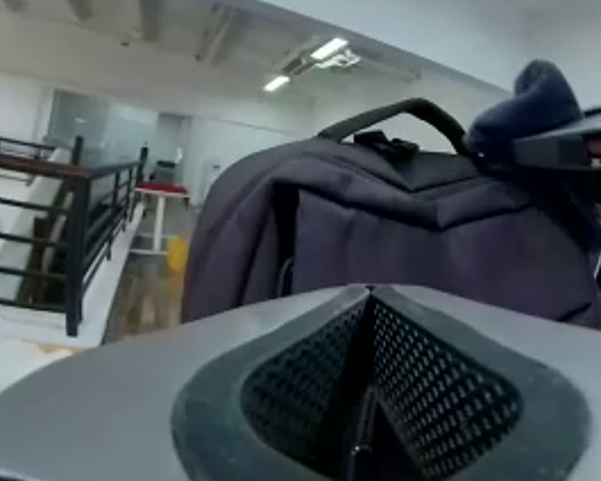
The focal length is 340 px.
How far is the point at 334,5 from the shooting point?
1910mm

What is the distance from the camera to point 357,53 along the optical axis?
3.70 meters

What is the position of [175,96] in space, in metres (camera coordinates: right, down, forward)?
(-2.011, -2.103, 4.967)

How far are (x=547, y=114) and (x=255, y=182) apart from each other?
0.21m

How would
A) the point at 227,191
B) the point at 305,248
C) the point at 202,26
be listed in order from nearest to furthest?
1. the point at 305,248
2. the point at 227,191
3. the point at 202,26

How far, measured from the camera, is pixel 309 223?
0.565 feet

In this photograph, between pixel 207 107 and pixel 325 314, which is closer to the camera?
pixel 325 314

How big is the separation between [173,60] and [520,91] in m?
5.70

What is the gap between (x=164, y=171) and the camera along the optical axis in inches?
208.88

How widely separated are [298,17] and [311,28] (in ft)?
0.57

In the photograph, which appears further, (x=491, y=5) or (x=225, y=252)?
(x=491, y=5)

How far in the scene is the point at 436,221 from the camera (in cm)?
24.2

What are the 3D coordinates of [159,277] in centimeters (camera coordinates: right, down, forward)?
(-126.9, 37.6, 322.9)

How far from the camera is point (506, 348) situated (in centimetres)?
7.1

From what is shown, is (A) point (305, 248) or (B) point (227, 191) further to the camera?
(B) point (227, 191)

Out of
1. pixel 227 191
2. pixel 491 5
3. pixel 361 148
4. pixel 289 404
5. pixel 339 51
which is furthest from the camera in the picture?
pixel 339 51

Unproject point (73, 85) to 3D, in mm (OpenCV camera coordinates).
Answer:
(-3503, -2033, 4469)

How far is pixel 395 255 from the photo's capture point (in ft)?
0.68

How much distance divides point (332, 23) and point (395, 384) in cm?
234.9

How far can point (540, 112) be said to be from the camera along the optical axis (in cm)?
20.1

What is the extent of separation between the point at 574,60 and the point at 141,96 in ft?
18.79

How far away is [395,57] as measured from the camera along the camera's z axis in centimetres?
239.7

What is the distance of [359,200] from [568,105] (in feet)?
0.58
